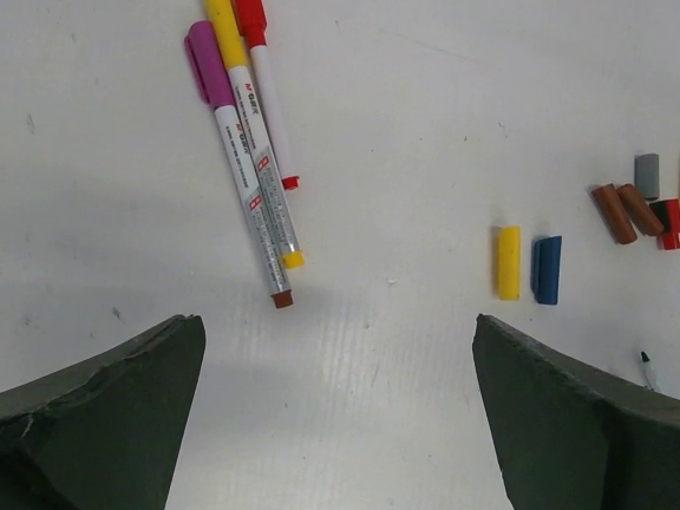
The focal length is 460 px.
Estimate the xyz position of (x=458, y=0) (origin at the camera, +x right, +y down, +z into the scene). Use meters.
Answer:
(0.071, -0.153, 0.282)

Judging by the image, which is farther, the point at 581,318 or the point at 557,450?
the point at 581,318

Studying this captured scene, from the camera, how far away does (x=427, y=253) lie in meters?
0.26

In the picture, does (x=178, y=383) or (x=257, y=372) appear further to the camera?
(x=257, y=372)

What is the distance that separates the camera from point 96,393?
84 mm

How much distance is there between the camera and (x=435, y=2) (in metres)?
0.28

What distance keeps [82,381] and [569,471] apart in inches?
3.74

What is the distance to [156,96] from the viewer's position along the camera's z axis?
21.9 cm

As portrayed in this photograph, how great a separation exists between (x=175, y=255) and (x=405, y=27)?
0.18m

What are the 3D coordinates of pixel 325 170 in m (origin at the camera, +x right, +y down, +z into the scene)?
(-0.008, -0.044, 0.243)

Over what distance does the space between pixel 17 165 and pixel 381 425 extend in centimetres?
21.0

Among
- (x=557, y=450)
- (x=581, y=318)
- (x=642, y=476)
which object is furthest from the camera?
(x=581, y=318)

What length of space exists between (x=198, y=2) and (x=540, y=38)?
0.21 metres

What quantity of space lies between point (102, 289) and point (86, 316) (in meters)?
0.01

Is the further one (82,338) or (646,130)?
(646,130)

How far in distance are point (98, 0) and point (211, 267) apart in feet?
0.44

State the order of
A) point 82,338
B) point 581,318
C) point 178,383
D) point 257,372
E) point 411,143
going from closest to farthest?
point 178,383 < point 82,338 < point 257,372 < point 411,143 < point 581,318

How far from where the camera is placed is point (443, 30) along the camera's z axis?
10.87 inches

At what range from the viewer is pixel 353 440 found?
233mm

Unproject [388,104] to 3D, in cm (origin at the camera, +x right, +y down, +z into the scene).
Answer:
(2.7, -8.3, 25.9)

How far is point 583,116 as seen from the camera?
1.000 ft

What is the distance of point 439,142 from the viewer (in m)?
0.27

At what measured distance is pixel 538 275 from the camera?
277mm
